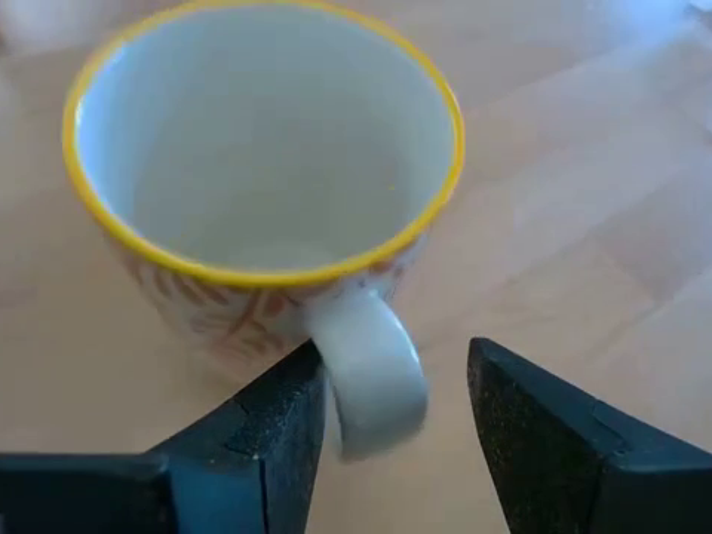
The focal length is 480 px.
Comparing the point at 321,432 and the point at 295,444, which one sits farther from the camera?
the point at 321,432

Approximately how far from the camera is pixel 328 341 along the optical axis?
0.093 m

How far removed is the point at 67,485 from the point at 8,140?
247 millimetres

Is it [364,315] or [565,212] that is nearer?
[364,315]

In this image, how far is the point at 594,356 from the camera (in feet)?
0.679

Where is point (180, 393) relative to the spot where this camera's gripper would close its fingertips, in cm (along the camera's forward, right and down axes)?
(6.7, -7.4, 2.7)

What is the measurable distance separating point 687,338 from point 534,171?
0.108 m

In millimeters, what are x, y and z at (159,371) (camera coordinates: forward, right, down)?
(180, -74, 40)

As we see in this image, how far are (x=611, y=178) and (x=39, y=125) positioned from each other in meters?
0.295

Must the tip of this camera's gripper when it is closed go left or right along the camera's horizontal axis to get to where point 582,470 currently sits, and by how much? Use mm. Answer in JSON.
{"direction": "right", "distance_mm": 20}

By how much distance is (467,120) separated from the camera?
270 mm

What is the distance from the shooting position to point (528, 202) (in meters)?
0.246

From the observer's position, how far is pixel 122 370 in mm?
178

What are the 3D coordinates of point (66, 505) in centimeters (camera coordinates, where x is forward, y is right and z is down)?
(3.5, -2.2, 1.8)

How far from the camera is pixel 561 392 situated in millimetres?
78

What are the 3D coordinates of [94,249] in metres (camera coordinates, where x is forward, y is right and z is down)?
(0.201, -0.111, -0.007)

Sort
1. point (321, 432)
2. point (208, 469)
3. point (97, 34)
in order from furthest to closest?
point (97, 34) → point (321, 432) → point (208, 469)

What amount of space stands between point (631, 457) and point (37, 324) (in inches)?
7.86

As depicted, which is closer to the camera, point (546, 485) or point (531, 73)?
point (546, 485)

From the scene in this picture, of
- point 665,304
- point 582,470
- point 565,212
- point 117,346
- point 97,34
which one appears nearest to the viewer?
point 582,470

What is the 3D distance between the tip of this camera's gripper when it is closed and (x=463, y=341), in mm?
100

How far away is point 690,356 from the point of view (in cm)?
21.3

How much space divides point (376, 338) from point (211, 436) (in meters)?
0.040

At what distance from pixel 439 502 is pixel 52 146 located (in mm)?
230

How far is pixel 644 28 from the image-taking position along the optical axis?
13.39 inches

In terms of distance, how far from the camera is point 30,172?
0.707 feet

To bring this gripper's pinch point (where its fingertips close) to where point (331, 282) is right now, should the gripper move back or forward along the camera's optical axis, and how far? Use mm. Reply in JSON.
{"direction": "back", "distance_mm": 20}
